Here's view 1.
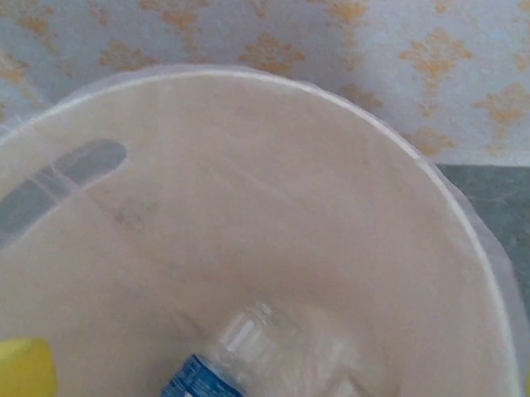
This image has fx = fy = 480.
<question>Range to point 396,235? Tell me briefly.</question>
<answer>In camera coordinates, point 396,235 has a depth of 23.4 cm.</answer>
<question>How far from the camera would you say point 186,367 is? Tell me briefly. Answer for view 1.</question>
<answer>The distance between the lens and point 186,367 is 40.5 cm.</answer>
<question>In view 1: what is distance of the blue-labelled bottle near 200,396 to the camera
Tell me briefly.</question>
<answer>The blue-labelled bottle near 200,396 sits 38.4 cm from the camera.</answer>
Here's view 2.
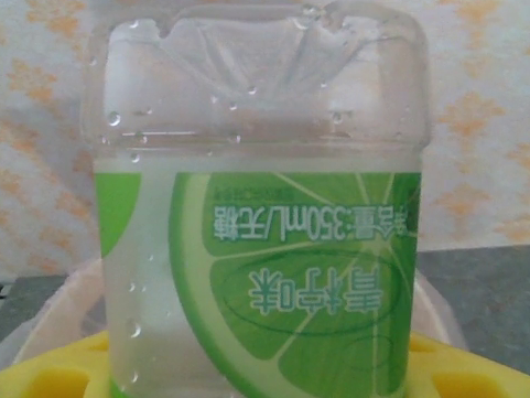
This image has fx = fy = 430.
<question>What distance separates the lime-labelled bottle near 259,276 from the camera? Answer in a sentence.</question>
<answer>From where the picture was taken, the lime-labelled bottle near 259,276 is about 6.3 cm away.</answer>
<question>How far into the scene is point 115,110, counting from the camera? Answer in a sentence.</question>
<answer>Seen from the camera, point 115,110 lies at a depth of 6.6 cm.</answer>
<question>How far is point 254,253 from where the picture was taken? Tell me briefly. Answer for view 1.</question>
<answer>The image puts point 254,253 at a depth of 38.3 cm.</answer>
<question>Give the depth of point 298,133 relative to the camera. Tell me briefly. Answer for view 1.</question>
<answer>In camera coordinates, point 298,133 has a depth of 24.3 cm.</answer>
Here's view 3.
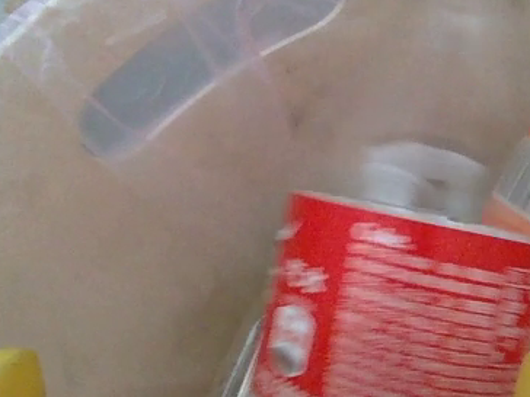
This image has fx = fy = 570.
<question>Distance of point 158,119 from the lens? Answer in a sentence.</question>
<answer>The estimated depth of point 158,119 from the camera is 16.5 cm.</answer>
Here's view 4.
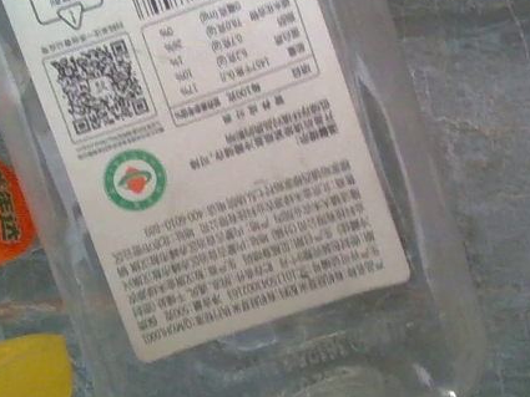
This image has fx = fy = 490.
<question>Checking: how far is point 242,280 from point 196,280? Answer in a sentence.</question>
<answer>The vector from point 242,280 to point 196,280 has a length of 1.0 cm.</answer>
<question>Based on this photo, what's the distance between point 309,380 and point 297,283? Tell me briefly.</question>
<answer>Point 309,380 and point 297,283 are 2.1 cm apart.</answer>
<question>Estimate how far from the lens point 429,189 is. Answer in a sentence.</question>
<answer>Seen from the camera, point 429,189 lies at a depth of 10.0 cm.</answer>
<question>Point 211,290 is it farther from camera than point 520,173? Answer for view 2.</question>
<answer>nope</answer>
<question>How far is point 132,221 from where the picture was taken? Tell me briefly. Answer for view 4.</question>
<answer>The distance from the camera to point 132,221 is 10.3 cm.</answer>
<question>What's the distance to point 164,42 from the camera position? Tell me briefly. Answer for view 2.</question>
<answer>The distance between the lens and point 164,42 is 6.8 cm.</answer>
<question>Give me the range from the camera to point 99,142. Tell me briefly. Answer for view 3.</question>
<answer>The distance from the camera to point 99,142 is 15.5 cm.</answer>
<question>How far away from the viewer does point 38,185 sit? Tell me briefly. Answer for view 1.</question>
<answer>The z-distance from the camera to point 38,185 is 25.6 cm.</answer>
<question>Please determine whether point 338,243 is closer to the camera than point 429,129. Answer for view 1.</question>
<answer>yep</answer>
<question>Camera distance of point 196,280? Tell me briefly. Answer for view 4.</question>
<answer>The z-distance from the camera to point 196,280 is 10.3 cm.</answer>
